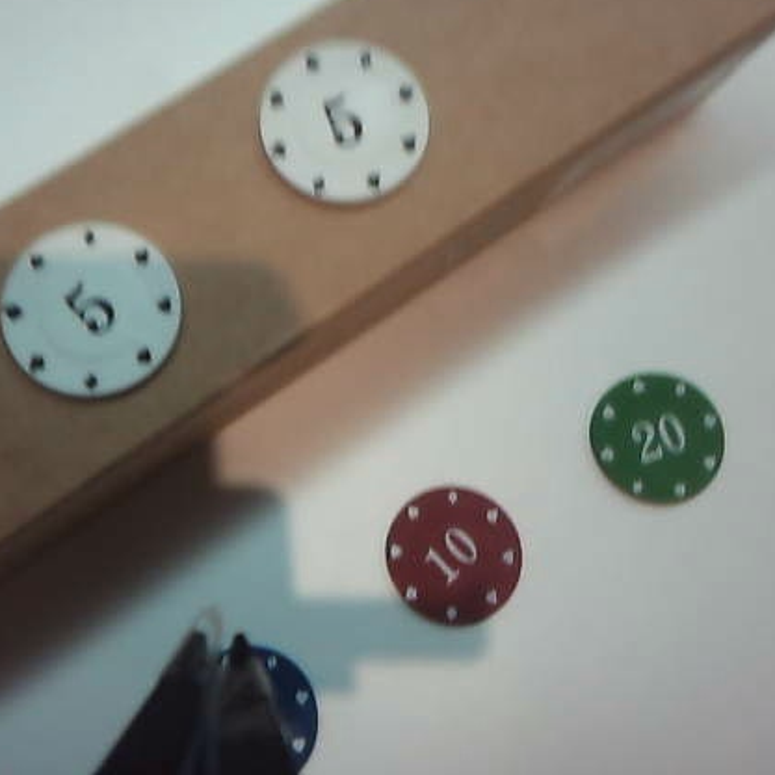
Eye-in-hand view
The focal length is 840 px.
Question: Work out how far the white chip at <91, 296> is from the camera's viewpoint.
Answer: It's 183 mm away.

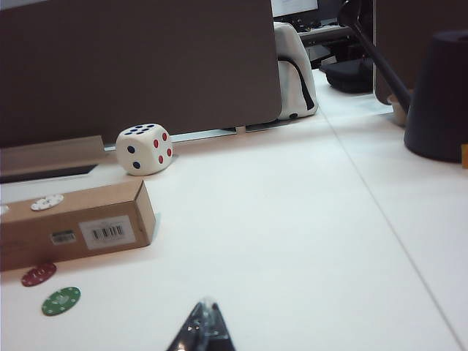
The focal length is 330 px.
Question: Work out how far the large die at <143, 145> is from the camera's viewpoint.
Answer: It's 616 mm away.

